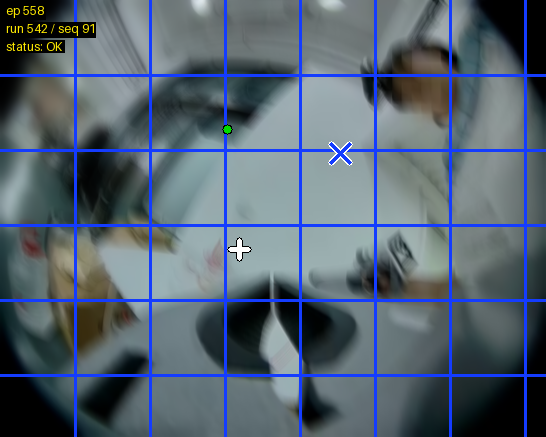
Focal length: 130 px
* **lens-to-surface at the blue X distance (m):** 1.103
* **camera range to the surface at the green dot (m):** 1.621
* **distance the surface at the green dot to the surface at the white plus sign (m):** 1.732
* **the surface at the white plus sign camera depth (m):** 0.872
